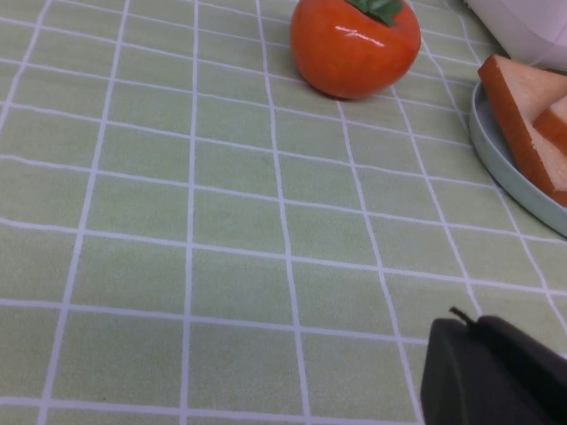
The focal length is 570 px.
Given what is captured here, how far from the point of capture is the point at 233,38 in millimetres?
385

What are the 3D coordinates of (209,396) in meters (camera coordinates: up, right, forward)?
(-0.066, -0.026, 0.202)

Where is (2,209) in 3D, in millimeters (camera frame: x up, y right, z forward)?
(1, -116, 229)

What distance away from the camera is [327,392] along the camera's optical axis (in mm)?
220

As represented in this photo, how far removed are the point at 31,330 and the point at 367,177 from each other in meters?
0.20

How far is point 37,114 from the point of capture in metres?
0.28

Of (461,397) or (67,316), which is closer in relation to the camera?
(461,397)

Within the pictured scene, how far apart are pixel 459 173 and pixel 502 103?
0.07 m

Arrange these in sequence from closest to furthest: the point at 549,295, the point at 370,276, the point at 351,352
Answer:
the point at 351,352 < the point at 370,276 < the point at 549,295

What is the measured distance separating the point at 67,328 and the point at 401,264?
160mm

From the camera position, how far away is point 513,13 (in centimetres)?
46.5

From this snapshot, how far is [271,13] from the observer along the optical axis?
0.43 metres

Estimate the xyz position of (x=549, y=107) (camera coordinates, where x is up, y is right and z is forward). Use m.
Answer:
(0.065, 0.165, 0.366)

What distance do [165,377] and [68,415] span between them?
0.115 feet

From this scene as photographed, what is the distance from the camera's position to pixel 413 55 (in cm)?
35.9

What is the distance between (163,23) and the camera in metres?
0.37

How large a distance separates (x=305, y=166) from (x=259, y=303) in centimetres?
10.1

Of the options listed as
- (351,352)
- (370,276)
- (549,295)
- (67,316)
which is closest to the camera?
(67,316)

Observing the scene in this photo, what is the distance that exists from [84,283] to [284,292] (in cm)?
8.4

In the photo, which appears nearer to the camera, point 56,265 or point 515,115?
point 56,265

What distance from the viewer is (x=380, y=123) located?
0.37 meters

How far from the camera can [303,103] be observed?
1.169ft

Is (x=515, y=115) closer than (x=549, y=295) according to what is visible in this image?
No
